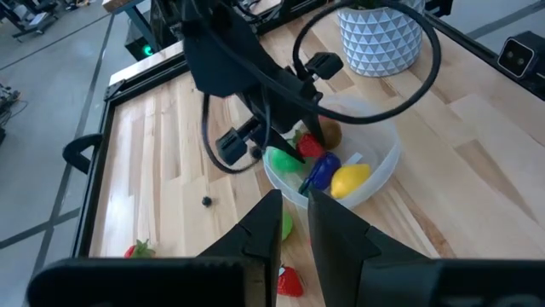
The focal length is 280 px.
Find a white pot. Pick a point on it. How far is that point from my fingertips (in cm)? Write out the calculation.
Where the fingertips would meet: at (300, 204), depth: about 11.0 cm
White pot: at (380, 36), depth: about 41.5 cm
Forward = object depth - fingertip depth = 41.5 - 11.0 = 30.5 cm
Right of the fingertips: about 15.0 cm
Down from the fingertips: about -20.1 cm
Distance = sqrt(forward^2 + right^2 + down^2) = sqrt(30.5^2 + 15.0^2 + (-20.1)^2) = 39.5 cm
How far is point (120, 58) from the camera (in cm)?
308.7
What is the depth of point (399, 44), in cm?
42.5
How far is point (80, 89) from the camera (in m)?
2.95
